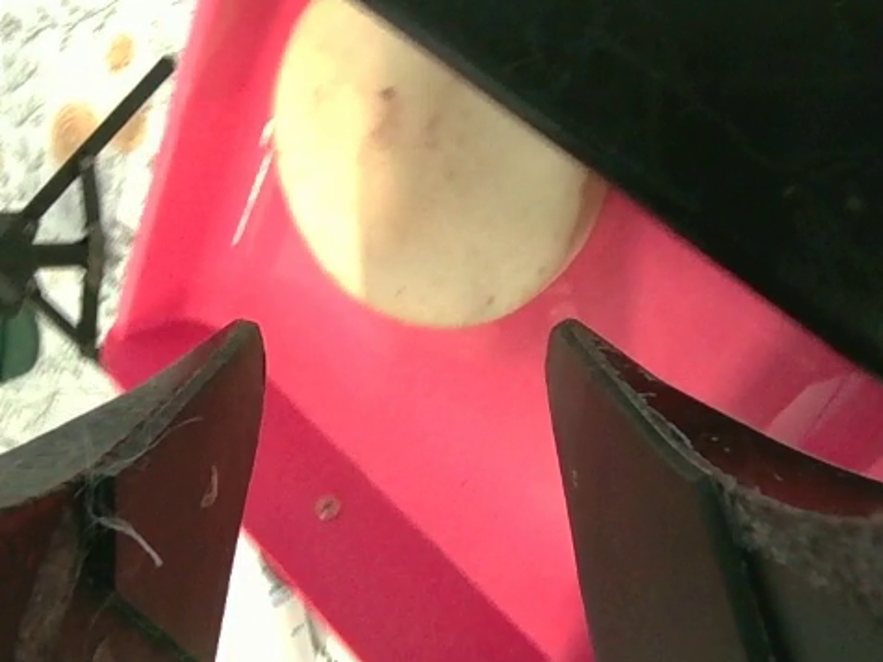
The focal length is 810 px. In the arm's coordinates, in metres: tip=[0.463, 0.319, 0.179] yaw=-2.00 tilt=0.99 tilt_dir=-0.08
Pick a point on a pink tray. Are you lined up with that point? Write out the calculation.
Pink tray: at (451, 434)
Going straight down, the gripper lands at: (482, 323)
Gap right in the picture ≈ -0.020 m
Gap up in the picture ≈ -0.032 m
Picture right, in the arm's axes = (cos(yaw), sin(yaw)) = (cos(-2.00), sin(-2.00)) = (-0.416, -0.909)
Picture up, in the arm's axes = (-sin(yaw), cos(yaw)) = (0.909, -0.416)
Move = gap right × picture right + gap up × picture up = -0.020 × (-0.416, -0.909) + (-0.032) × (0.909, -0.416) = (-0.021, 0.031) m
New position = tip + move = (0.463, 0.319) + (-0.021, 0.031) = (0.442, 0.350) m
Distance to move = √((-0.021)² + 0.031²) = 0.037 m
Lined up (within 0.02 m)? 0.037 ≥ 0.02, so no
